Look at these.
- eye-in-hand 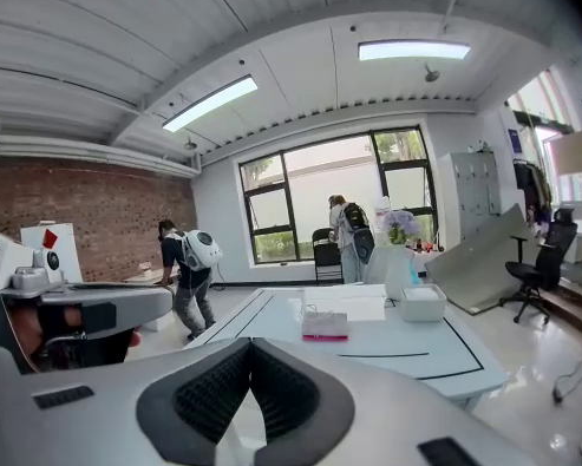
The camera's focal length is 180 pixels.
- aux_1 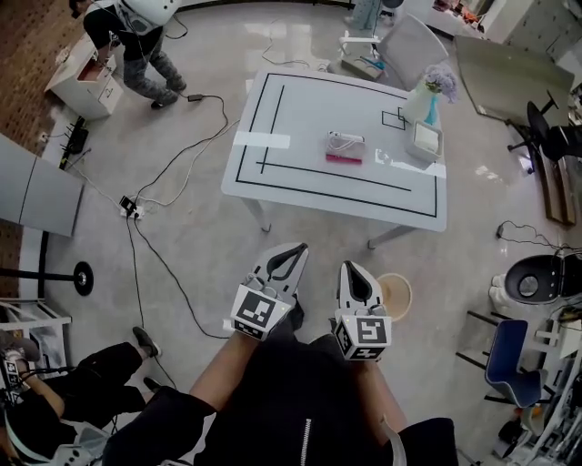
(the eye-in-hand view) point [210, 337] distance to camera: 0.47 meters.
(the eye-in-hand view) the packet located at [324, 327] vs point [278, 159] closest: The packet located at [324, 327].
